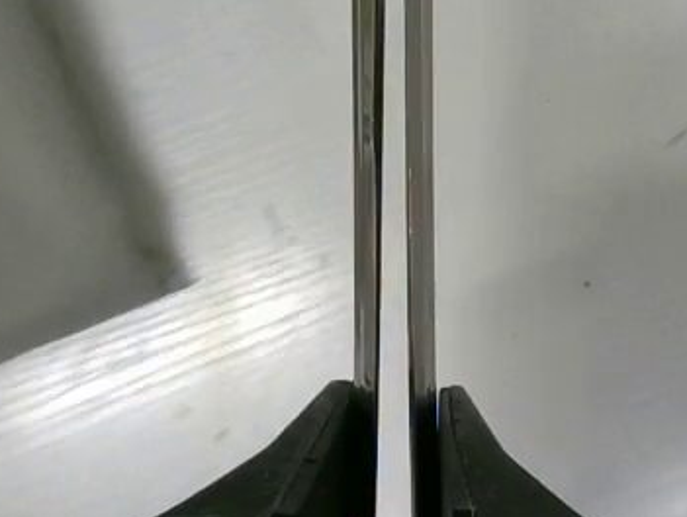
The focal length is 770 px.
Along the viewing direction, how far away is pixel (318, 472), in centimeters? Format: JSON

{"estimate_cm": 9.7}

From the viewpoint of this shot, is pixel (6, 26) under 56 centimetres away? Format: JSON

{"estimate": true}

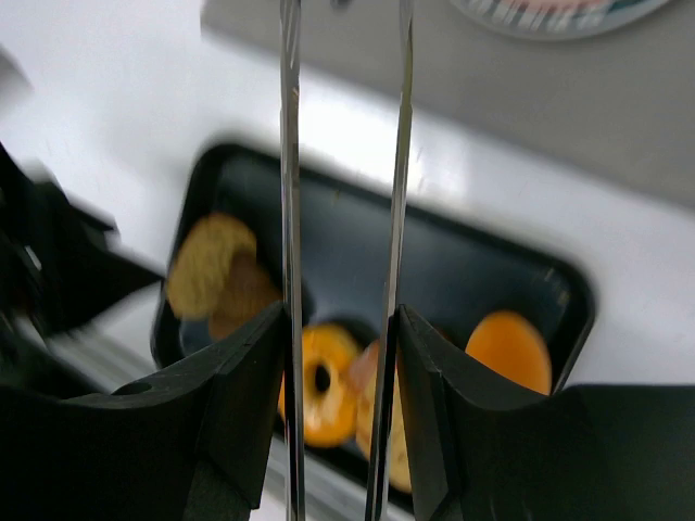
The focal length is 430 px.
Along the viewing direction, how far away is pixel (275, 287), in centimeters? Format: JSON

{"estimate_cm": 38.8}

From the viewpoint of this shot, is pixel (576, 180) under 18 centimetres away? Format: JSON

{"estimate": false}

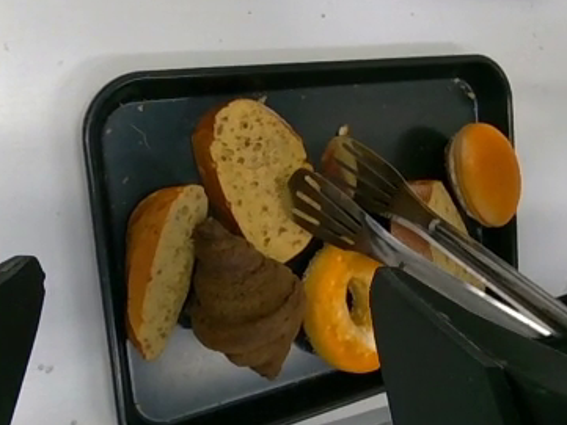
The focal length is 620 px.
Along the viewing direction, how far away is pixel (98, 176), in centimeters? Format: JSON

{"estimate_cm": 34.2}

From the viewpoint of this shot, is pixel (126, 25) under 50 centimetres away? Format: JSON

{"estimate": true}

